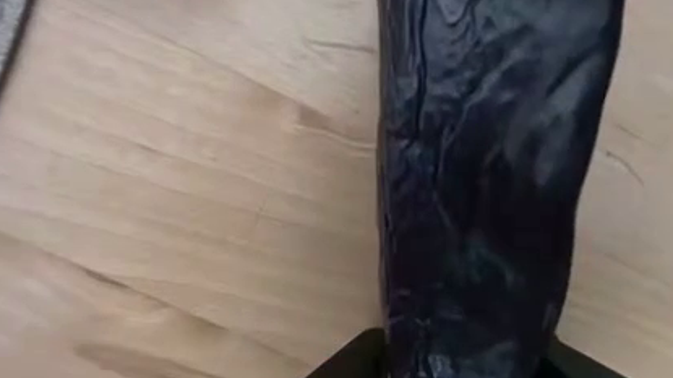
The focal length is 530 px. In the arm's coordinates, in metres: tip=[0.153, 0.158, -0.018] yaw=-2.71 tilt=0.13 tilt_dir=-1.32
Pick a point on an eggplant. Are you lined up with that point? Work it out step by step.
Eggplant: pixel (492, 179)
Going straight down, the gripper lands at: (459, 345)
Error right in the image ≈ 0.001 m
Error up in the image ≈ 0.037 m
Image right, in the arm's axes = (cos(yaw), sin(yaw)) = (cos(-2.71), sin(-2.71)) = (-0.908, -0.418)
Image up, in the arm's axes = (-sin(yaw), cos(yaw)) = (0.418, -0.908)
Move = error right × image right + error up × image up = 0.001 × (-0.908, -0.418) + 0.037 × (0.418, -0.908) = (0.015, -0.034) m
Goal = tip + move = (0.153, 0.158) + (0.015, -0.034) = (0.168, 0.124) m
Distance to move = √(0.015² + (-0.034)²) = 0.037 m
Lined up (within 0.02 m)? 0.037 ≥ 0.02, so no
